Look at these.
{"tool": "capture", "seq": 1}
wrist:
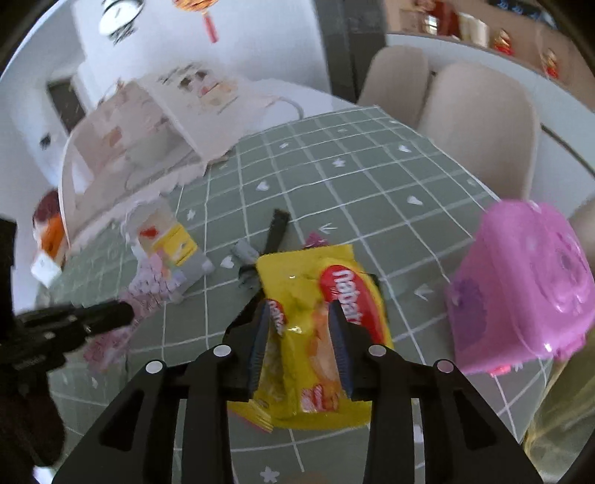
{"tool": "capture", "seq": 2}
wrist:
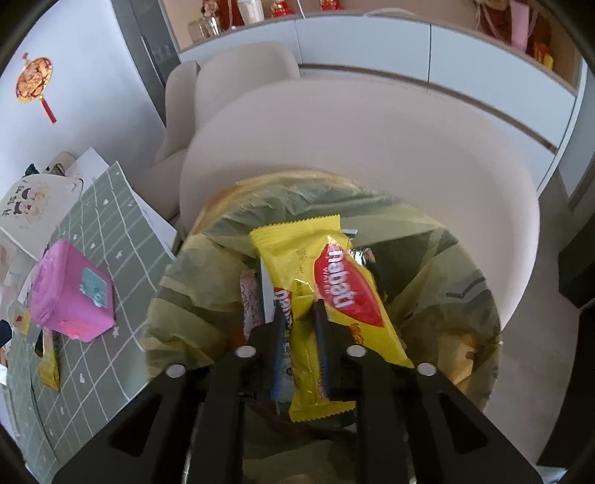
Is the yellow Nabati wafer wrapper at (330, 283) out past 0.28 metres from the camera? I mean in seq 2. no
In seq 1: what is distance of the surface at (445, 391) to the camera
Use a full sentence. The surface at (445, 391) appears at a camera distance of 0.051 metres.
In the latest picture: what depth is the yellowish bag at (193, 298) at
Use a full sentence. The camera is separated from the yellowish bag at (193, 298) by 0.137 metres.
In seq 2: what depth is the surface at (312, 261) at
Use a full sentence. The estimated depth of the surface at (312, 261) from the camera is 0.119 metres.
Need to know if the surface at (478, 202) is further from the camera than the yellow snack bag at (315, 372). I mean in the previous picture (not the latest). yes
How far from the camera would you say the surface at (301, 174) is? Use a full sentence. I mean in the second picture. In camera coordinates, the surface at (301, 174) has a depth of 0.177 metres.
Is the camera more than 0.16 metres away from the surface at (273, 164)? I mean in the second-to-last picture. yes
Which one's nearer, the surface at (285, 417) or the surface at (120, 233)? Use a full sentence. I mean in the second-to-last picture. The surface at (285, 417) and the surface at (120, 233) differ in depth, and the closer of them is the surface at (285, 417).
